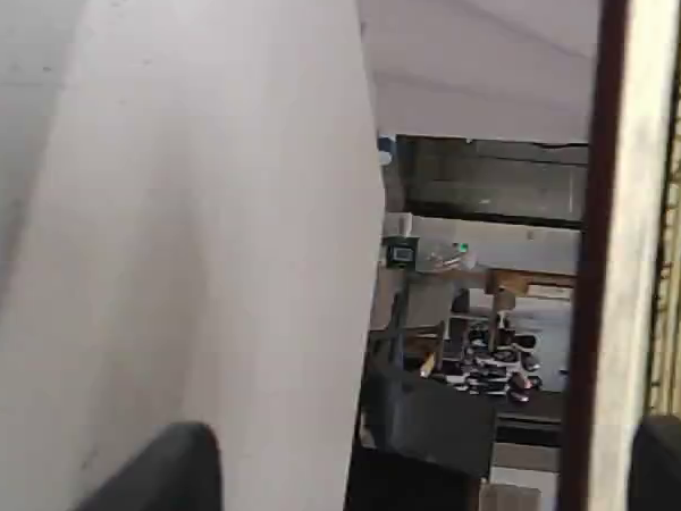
Input: Does pixel column 108, row 220 lie beyond 10 centimeters of the camera? (yes/no)
Output: yes
Input: what is distance between pixel column 108, row 220 and pixel column 51, row 469
In centimeters, please.
Output: approximately 5.5 centimeters
Input: Is distance camera to pixel column 621, row 185 smaller than 11 centimeters? (yes/no)
Output: no
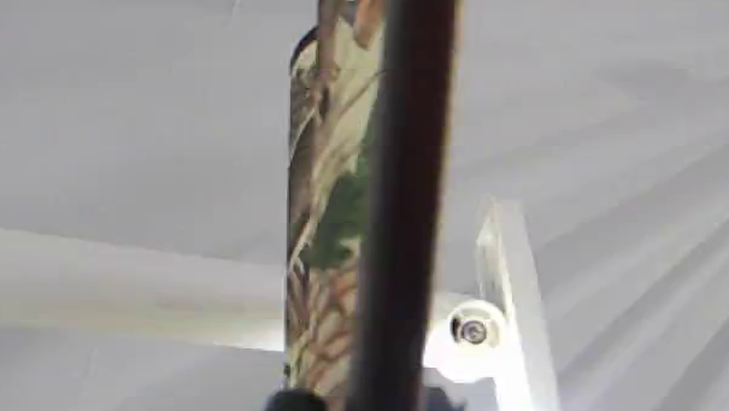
Input: Does pixel column 65, row 135 lie beyond 60 centimeters of the camera? (yes/no)
Output: yes
Input: what is distance between pixel column 535, row 286 and pixel column 221, row 60
In centimeters, please.
Output: approximately 80.5 centimeters
Input: Is distance camera to pixel column 535, row 286 smaller than 40 centimeters? (yes/no)
Output: yes
